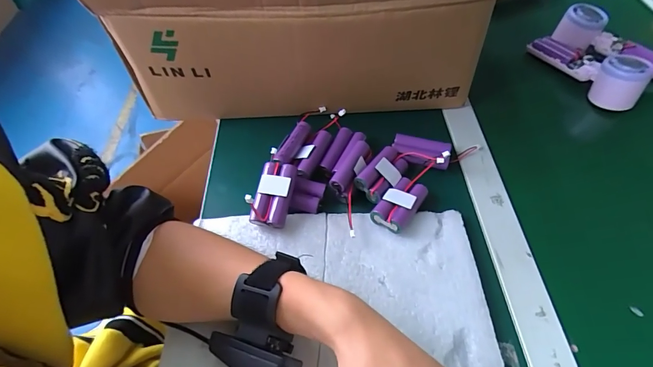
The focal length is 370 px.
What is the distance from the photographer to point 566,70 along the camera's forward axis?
1.746ft

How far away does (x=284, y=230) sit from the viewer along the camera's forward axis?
0.38 m

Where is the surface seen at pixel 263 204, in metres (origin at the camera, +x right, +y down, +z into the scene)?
(-0.065, 0.022, 0.379)

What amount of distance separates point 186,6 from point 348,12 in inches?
5.89

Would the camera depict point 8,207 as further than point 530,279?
No

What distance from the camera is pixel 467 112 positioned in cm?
49.9

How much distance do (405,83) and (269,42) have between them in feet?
0.56

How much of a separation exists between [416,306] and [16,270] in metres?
0.29

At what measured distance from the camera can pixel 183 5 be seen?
33.7 cm

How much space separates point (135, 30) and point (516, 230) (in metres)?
0.43

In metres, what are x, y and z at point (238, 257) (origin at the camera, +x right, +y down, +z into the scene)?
(-0.070, 0.059, 0.293)

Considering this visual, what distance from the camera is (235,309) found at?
267 millimetres

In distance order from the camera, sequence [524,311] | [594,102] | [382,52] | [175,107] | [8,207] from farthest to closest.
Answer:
[594,102] → [175,107] → [382,52] → [524,311] → [8,207]

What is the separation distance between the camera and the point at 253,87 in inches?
16.85

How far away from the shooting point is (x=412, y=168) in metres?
0.42

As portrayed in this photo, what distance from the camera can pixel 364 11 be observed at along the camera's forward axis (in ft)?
1.15

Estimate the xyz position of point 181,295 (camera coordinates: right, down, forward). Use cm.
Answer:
(-11.2, 8.7, 28.4)

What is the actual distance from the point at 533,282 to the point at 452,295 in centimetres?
8.7

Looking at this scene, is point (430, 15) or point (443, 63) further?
point (443, 63)

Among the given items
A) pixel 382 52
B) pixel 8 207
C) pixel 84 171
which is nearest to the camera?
pixel 8 207

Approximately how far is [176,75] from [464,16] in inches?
12.35

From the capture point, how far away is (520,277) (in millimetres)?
356

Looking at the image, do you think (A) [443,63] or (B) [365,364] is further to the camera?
(A) [443,63]
